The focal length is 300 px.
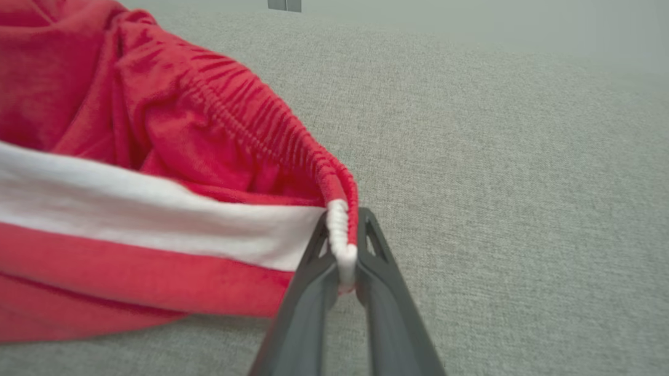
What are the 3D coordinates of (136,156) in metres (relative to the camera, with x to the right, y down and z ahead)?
(-0.077, -0.012, 0.117)

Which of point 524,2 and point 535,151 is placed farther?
point 524,2

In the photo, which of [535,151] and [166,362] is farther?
[535,151]

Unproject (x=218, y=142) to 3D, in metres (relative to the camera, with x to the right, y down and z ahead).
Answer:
(-0.041, -0.016, 0.106)

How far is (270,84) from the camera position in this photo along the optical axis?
215 millimetres

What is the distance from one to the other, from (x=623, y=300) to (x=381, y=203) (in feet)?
0.38

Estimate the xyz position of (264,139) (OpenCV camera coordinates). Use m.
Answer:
(-0.024, -0.017, 0.105)

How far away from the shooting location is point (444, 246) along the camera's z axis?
0.14m

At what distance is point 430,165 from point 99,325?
168 millimetres

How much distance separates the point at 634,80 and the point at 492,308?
336 mm

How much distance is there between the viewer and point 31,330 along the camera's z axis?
0.346 feet

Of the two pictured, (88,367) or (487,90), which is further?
(487,90)

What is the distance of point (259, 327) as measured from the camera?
0.11 m

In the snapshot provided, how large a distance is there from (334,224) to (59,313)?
0.11 m

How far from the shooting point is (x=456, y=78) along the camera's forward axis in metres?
0.24

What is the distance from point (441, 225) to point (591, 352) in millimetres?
76

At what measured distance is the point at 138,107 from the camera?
4.07 inches

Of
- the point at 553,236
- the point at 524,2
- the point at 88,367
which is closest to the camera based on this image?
the point at 88,367

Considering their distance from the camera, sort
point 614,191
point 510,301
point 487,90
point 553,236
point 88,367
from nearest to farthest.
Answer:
point 88,367, point 510,301, point 553,236, point 614,191, point 487,90

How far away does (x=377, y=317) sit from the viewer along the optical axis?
64 millimetres

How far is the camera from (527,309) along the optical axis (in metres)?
0.12

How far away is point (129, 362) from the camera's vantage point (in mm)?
104
